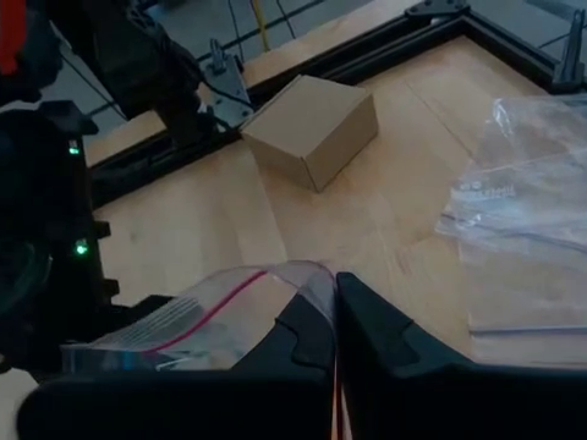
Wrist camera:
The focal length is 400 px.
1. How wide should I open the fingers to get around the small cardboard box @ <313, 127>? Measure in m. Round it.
approximately 0.12 meters
